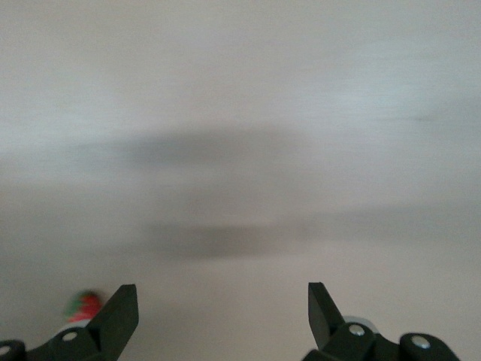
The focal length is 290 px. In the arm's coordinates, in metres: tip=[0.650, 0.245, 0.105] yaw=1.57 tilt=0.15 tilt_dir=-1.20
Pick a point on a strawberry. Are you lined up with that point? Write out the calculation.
Strawberry: pixel (84, 304)
Spot straight below the gripper: (245, 226)
Offset right in the picture ≈ -0.159 m
Offset up in the picture ≈ -0.078 m
Picture right, in the arm's axes = (cos(yaw), sin(yaw)) = (cos(1.57), sin(1.57)) = (0.001, 1.000)
Picture up, in the arm's axes = (-sin(yaw), cos(yaw)) = (-1.000, 0.001)
Move = offset right · picture right + offset up · picture up = -0.159 · (0.001, 1.000) + (-0.078) · (-1.000, 0.001) = (0.078, -0.159) m
Goal = tip + move = (0.650, 0.245) + (0.078, -0.159) = (0.728, 0.086) m
Distance to move = √(0.078² + (-0.159)²) = 0.177 m
Lined up (within 0.02 m)? 0.177 ≥ 0.02, so no
